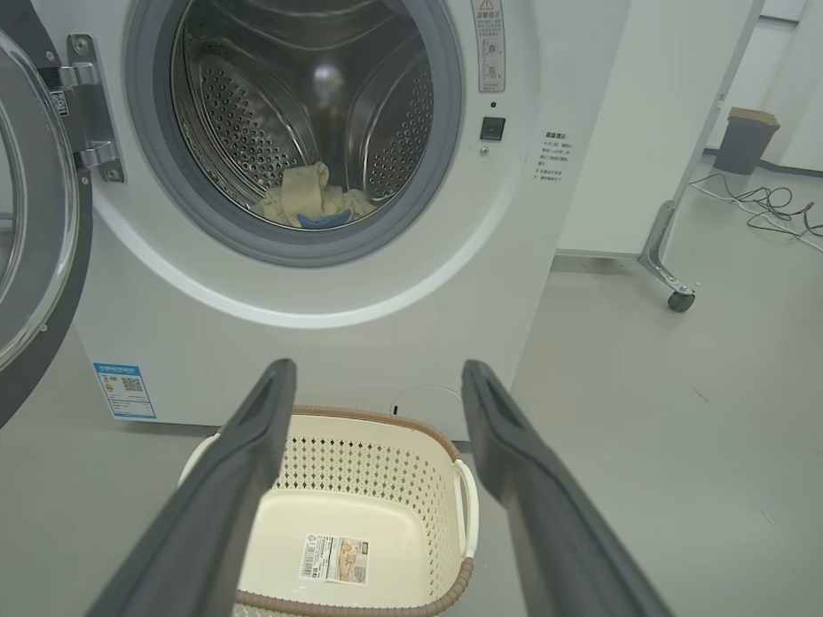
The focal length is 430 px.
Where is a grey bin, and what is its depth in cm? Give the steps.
Location: (748, 140)
Edges: (725, 135), (765, 148)
Apparent size = sqrt((765 - 725)^2 + (148 - 135)^2) = 42 px
Physical size ≈ 25.2 cm
Depth = focal length * physical size / apparent size = 430 * 25.2 / 42 = 258.0 cm
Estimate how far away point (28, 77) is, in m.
0.273
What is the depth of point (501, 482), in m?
0.079
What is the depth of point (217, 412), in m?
0.633
